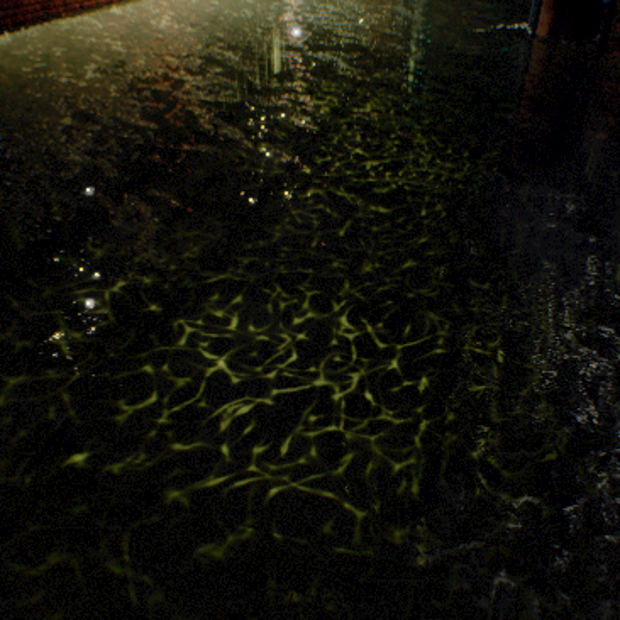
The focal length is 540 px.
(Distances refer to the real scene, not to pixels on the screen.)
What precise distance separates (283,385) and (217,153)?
27.7 ft

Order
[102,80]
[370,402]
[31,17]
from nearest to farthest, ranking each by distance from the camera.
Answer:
[370,402] < [31,17] < [102,80]

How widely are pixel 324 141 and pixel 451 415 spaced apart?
1177cm

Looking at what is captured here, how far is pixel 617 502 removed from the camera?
558 cm

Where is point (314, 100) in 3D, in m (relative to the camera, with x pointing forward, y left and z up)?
(19.81, -0.22, 7.30)

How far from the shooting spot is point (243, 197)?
526 inches

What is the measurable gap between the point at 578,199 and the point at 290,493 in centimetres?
930

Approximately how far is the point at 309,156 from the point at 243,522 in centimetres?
1192

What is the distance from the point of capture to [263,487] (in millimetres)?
6699

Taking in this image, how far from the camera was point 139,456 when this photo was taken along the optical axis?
7.19m

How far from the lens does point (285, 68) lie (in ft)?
67.5

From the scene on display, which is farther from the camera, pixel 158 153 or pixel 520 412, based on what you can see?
pixel 158 153

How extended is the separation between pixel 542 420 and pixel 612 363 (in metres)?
1.44

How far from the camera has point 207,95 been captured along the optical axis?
15233mm

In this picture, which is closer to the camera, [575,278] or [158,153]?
[575,278]

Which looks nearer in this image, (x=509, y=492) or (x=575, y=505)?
(x=575, y=505)

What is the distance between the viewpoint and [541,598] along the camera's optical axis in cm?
504

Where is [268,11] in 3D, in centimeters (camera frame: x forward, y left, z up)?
(1844, 126, 955)

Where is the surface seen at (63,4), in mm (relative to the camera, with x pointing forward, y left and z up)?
(9916, 4104, 5094)

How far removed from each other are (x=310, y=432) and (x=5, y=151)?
21.4 ft

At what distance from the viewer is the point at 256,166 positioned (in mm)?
14829

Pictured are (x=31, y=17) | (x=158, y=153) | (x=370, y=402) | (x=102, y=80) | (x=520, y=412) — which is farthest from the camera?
(x=158, y=153)

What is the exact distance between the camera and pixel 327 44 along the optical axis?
24243 mm
